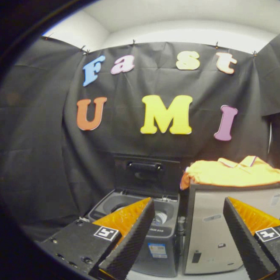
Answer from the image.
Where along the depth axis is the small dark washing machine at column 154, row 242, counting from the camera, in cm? 40.0 cm
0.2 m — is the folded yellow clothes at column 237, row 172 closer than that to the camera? no
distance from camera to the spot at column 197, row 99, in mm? 843 mm
